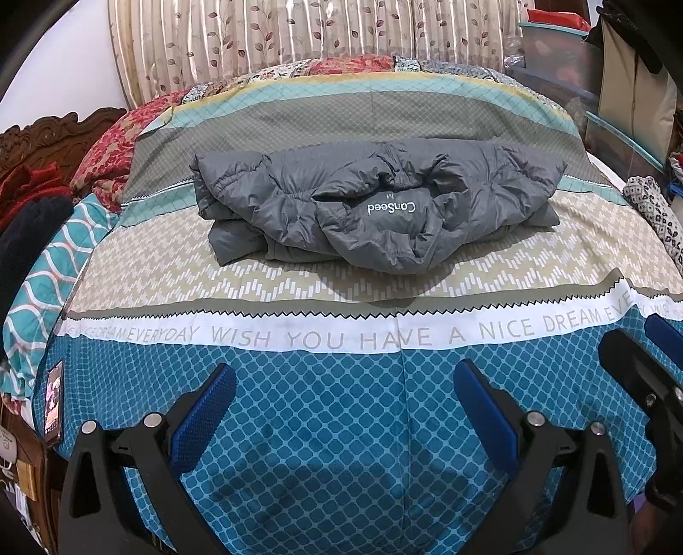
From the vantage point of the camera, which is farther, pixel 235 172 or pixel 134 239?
pixel 134 239

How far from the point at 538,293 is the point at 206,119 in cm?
83.8

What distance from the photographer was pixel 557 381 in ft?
0.563

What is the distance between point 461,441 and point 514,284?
18.1cm

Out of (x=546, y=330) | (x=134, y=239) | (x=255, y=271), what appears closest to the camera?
(x=546, y=330)

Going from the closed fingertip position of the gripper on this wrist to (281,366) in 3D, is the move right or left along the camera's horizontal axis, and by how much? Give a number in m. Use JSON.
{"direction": "left", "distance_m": 0.054}

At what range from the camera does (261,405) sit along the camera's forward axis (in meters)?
0.202

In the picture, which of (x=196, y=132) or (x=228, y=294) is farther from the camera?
(x=196, y=132)

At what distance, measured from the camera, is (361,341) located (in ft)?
0.780

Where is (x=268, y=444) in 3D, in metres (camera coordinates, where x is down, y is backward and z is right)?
(0.123, -0.177, -0.059)

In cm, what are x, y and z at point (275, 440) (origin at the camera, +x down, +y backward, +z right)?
(12.0, -18.0, -5.3)

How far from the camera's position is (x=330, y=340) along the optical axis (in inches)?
9.49

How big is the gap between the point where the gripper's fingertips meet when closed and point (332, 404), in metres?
0.090

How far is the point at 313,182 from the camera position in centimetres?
30.4

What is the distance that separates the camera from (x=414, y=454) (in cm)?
16.1

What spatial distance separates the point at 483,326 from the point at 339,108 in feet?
1.827

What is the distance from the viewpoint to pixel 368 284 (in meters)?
0.282

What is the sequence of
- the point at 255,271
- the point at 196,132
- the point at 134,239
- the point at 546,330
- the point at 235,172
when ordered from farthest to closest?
the point at 196,132, the point at 134,239, the point at 255,271, the point at 235,172, the point at 546,330

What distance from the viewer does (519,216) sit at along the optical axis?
0.250 metres

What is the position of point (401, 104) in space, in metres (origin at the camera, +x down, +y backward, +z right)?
(-0.434, -0.492, 0.139)

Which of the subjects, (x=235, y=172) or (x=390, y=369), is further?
(x=235, y=172)

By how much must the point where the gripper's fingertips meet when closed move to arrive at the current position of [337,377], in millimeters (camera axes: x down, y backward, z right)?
(39, -84, -4)

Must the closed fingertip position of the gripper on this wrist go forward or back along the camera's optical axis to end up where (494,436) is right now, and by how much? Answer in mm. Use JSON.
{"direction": "back", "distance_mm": 62}

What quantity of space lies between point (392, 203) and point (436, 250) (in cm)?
7.0

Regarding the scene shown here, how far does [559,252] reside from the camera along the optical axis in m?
0.263

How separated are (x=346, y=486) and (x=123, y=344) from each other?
0.326m

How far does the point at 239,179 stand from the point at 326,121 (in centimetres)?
37.1
